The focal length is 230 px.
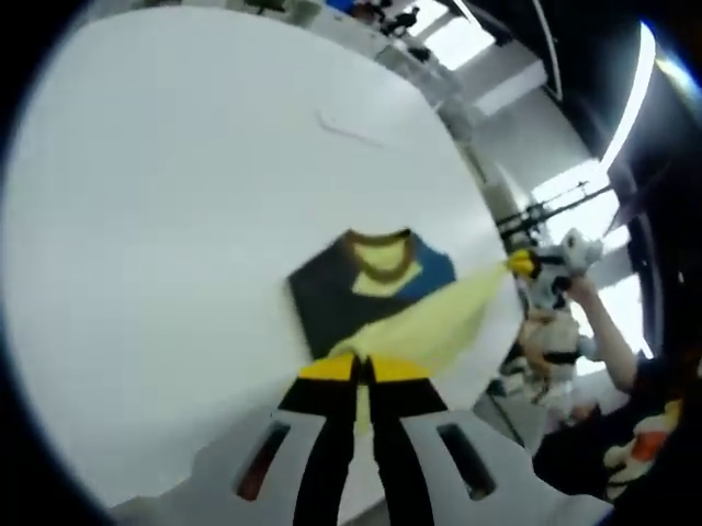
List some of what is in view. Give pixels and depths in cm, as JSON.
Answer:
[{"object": "garment", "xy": [380, 292], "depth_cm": 29.6}]

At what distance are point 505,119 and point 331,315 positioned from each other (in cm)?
558.5

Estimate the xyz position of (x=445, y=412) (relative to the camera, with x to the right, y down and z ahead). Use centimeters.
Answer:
(2.9, 5.2, 6.1)

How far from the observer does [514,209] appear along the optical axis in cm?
183.9

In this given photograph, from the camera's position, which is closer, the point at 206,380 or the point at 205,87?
the point at 206,380

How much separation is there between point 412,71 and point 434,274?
86.81 inches

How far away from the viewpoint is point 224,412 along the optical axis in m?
0.141

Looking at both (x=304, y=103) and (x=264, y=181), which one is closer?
(x=264, y=181)

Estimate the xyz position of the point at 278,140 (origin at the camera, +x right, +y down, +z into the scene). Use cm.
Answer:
(-11.4, -16.2, 28.3)

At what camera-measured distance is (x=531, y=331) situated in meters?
1.087

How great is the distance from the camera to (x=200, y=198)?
0.631 ft

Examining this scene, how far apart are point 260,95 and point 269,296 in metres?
0.319

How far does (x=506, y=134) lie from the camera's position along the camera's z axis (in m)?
3.766

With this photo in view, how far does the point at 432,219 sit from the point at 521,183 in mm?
4804

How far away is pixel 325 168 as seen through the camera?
321mm

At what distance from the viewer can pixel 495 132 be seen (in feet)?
12.914

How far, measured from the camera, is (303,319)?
0.216 meters

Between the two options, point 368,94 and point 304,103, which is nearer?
point 304,103
